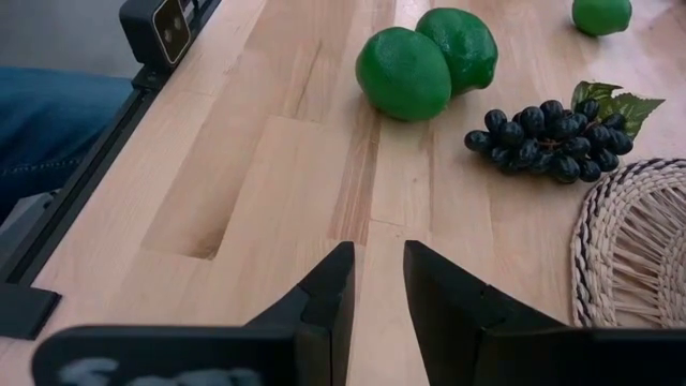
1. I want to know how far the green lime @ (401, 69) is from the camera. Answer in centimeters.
about 26.1 cm
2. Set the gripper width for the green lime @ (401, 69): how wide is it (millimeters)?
about 64 mm
